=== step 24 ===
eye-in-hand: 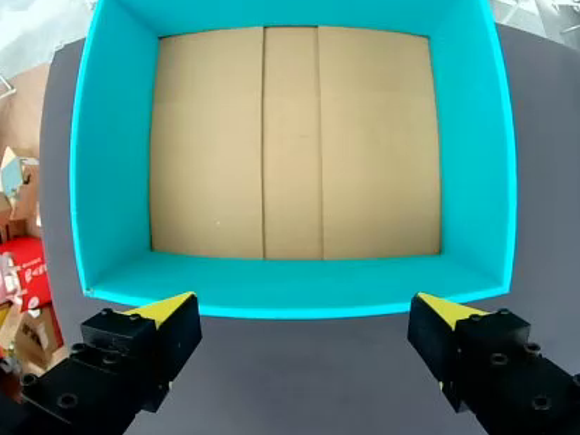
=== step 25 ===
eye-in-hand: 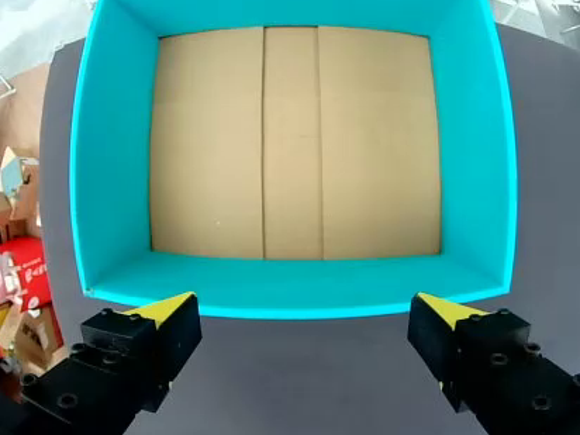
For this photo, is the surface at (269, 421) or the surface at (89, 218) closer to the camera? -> The surface at (89, 218) is nearer the lens.
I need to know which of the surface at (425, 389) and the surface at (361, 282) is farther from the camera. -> The surface at (425, 389) sits farther back.
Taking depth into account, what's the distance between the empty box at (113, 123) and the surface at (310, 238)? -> I get 24.9 cm.
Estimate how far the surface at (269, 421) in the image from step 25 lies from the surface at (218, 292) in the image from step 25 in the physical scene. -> About 28.6 cm apart.
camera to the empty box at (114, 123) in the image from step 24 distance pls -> Maybe 25.9 cm.
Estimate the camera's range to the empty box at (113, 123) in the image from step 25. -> Looks like 25.6 cm.
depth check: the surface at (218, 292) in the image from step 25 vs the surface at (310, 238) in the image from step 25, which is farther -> The more distant is the surface at (310, 238) in the image from step 25.
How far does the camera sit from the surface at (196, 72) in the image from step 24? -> Depth: 32.1 cm.
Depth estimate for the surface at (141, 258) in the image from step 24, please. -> About 31.7 cm.
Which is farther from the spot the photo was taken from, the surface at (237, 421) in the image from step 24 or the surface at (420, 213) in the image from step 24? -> That would be the surface at (237, 421) in the image from step 24.
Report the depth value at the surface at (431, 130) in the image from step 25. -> I'd estimate 31.6 cm.
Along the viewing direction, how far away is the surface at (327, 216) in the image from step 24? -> It's roughly 33.2 cm from the lens.
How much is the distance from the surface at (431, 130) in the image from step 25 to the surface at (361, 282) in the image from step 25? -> I get 20.1 cm.
